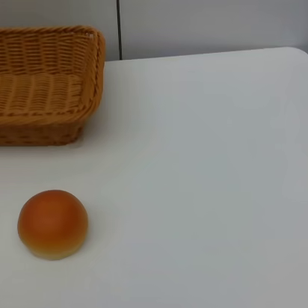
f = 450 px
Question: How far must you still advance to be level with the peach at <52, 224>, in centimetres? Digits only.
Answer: 26.7

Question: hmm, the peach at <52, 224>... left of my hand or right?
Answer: left

